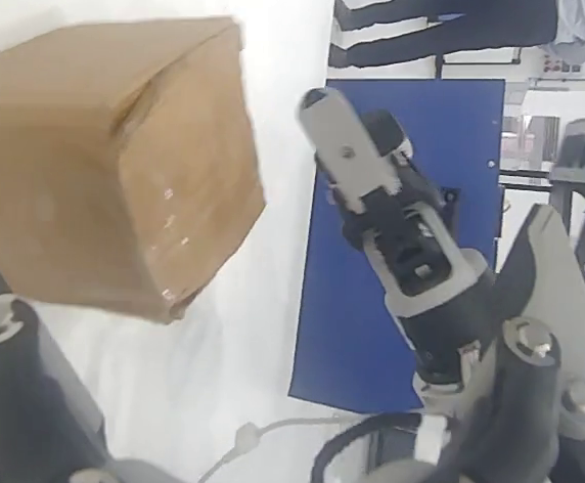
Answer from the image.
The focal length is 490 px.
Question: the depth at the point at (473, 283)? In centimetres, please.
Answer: 23.3 centimetres.

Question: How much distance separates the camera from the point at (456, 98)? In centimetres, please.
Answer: 55.1 centimetres.

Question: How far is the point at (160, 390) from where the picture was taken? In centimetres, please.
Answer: 30.0 centimetres.

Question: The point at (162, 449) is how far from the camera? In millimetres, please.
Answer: 311 millimetres.

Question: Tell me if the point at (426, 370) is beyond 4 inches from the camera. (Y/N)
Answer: Y.

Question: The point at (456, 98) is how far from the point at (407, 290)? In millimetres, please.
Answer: 391 millimetres.

